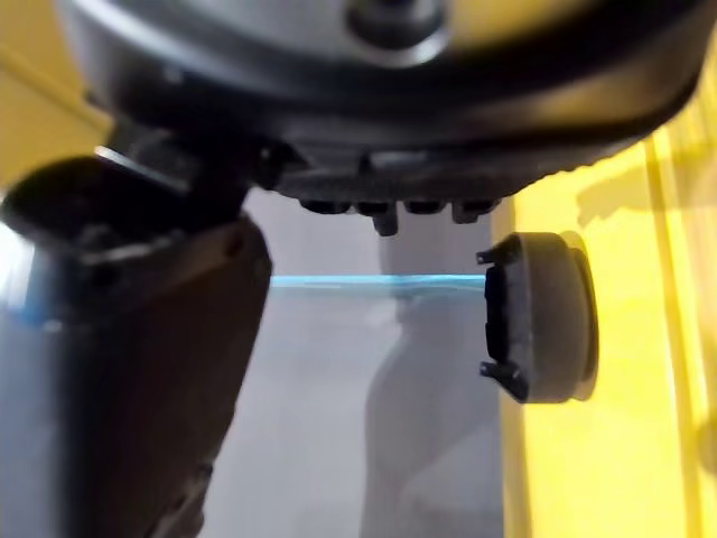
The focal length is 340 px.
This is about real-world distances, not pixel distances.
Q: Determine the distance from pixel (155, 470) to pixel (669, 479). Use a full sentence.
A: Pixel (155, 470) and pixel (669, 479) sit about 179 mm from each other.
Q: Tell me how far into the scene pixel (512, 186) sits, measured from the camera. Use a full sentence.
A: Measured from the camera, pixel (512, 186) is 67 mm away.
Q: Could you estimate how far pixel (292, 174) is from the camera? Use a full sentence.
A: From the viewpoint of this photo, pixel (292, 174) is 61 mm away.
Q: Checking: how far is pixel (379, 189) from my camera right now? Use a full sentence.
A: The distance from the camera to pixel (379, 189) is 67 mm.
Q: I'm checking: pixel (669, 479) further than 300 mm from the camera? (yes/no)
A: no
Q: Tell me the distance from the viewpoint to pixel (155, 470). Use a full sentence.
A: Pixel (155, 470) lies at roughly 60 mm from the camera.
Q: What's the z-distance of pixel (348, 50) from the camera? Use a full sentence.
A: The camera sees pixel (348, 50) at a depth of 44 mm.
Q: Let me know the depth of pixel (667, 136). Use a full sentence.
A: Looking through the camera, pixel (667, 136) is about 141 mm away.
